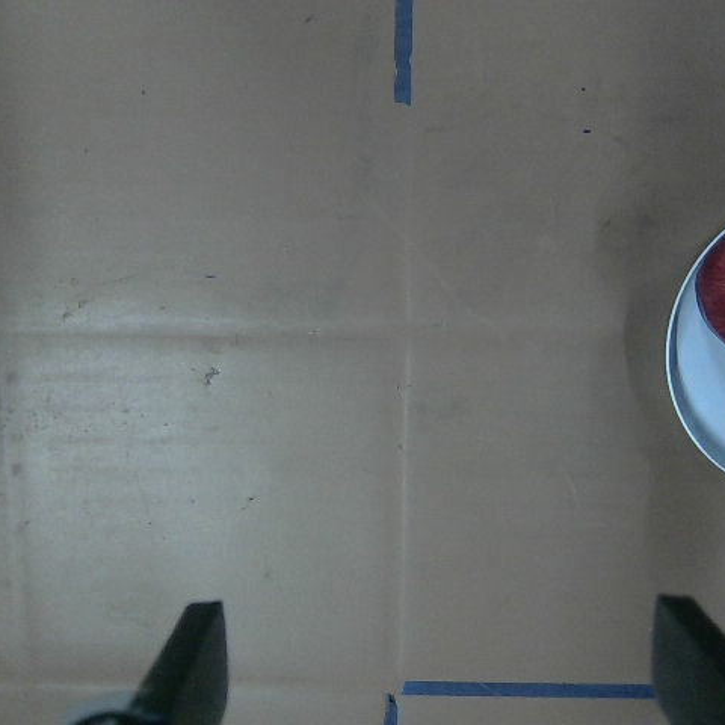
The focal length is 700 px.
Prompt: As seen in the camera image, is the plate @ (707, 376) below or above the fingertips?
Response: above

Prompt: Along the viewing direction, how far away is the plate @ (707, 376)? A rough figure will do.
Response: 17 inches

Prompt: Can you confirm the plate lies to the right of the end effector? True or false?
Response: true

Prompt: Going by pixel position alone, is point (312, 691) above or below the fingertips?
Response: below

